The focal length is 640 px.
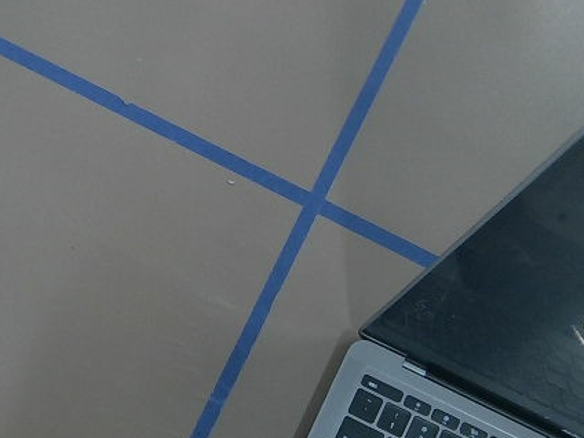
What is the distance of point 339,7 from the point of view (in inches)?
16.56

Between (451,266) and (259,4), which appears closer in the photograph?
(451,266)

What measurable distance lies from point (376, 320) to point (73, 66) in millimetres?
242

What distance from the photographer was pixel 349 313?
403 millimetres

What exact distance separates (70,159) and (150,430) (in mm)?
175

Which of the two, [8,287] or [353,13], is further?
[353,13]

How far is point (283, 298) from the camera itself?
398 millimetres

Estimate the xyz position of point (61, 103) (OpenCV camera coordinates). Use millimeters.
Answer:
(-144, -72, 392)

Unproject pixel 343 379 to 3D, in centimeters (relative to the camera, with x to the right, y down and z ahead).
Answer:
(3.1, 9.8, 39.0)

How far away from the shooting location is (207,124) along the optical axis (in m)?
0.402

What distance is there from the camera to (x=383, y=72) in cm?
42.0

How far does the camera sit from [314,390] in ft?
1.297

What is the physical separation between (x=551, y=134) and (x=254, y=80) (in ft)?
0.638

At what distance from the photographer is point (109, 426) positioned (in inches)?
14.82

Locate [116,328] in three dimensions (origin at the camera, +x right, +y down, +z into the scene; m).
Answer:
(-0.108, 0.067, 0.383)

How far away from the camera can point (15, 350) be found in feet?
1.225

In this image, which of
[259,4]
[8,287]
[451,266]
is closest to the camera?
[451,266]

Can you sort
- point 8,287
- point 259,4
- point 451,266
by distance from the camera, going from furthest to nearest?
point 259,4
point 8,287
point 451,266

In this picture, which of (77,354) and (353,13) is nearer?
(77,354)

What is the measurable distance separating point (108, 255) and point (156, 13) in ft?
0.512

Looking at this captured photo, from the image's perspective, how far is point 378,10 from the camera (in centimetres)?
42.4

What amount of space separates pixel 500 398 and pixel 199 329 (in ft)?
0.627

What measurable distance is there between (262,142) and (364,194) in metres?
0.072
